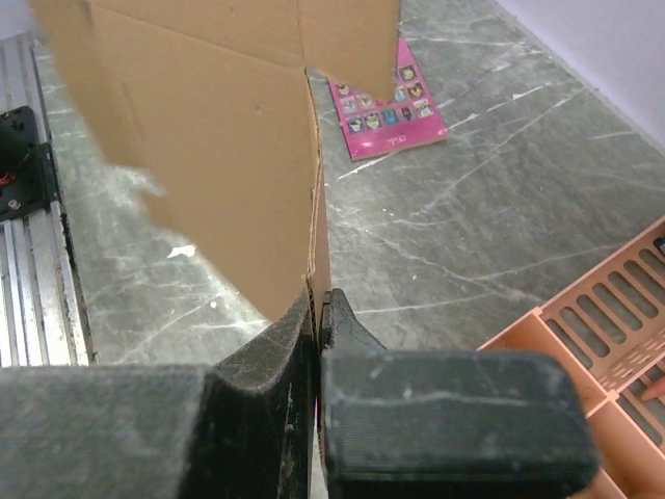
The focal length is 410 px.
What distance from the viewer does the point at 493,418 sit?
0.031 m

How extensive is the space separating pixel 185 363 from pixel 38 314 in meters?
0.193

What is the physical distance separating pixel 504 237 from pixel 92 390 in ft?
1.588

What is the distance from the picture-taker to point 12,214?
51.9cm

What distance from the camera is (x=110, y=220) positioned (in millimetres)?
518

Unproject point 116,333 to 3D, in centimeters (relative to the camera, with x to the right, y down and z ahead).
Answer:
(-24.8, 9.6, 44.9)

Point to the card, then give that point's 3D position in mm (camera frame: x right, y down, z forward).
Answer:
(386,109), at (63, -188, 560)

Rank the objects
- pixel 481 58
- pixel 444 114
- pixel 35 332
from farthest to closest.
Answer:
pixel 481 58 → pixel 444 114 → pixel 35 332

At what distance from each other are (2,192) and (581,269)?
724 millimetres

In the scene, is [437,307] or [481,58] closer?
[437,307]

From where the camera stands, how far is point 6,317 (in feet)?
1.523

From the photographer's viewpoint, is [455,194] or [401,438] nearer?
[401,438]

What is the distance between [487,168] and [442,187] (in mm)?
65

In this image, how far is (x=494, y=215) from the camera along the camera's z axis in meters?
0.482

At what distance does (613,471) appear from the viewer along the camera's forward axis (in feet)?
1.123

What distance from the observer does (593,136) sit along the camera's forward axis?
0.524m

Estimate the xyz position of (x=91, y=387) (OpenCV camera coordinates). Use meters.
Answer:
(-0.020, 0.011, 0.033)

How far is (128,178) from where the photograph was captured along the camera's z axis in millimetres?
546
